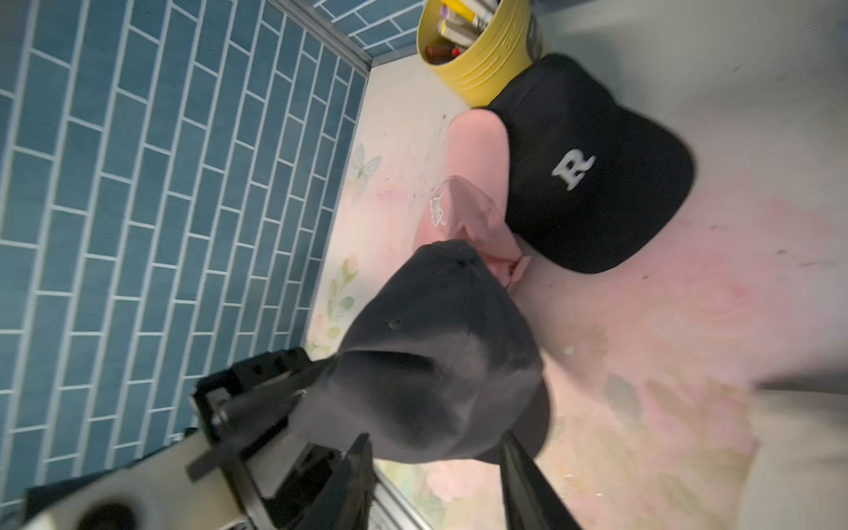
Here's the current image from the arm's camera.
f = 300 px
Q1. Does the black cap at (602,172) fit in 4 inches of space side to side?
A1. no

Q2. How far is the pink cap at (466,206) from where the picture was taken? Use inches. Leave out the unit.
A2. 13

